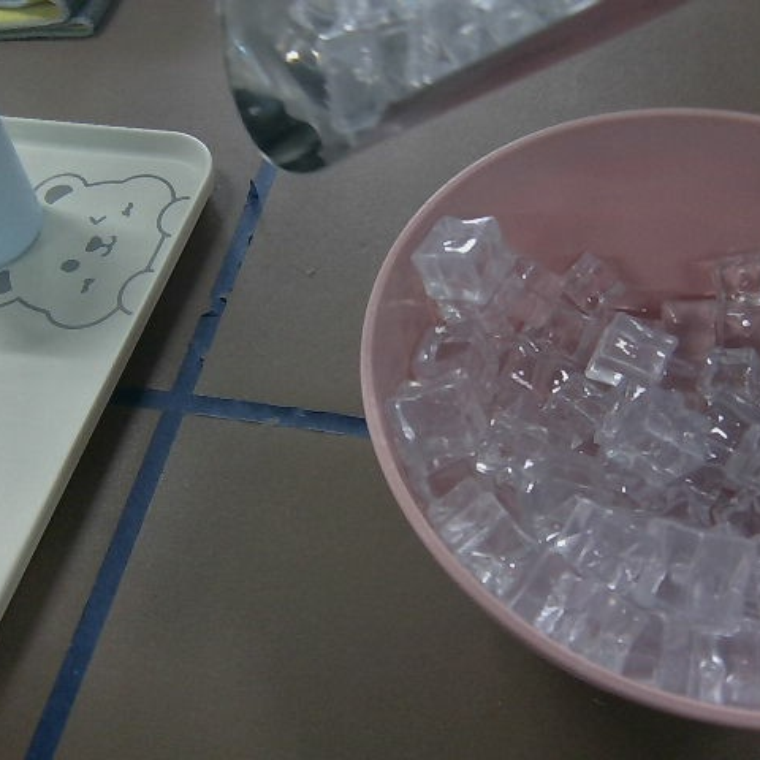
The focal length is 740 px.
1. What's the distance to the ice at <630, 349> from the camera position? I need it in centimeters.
26.3
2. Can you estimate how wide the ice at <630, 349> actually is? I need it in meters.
0.025
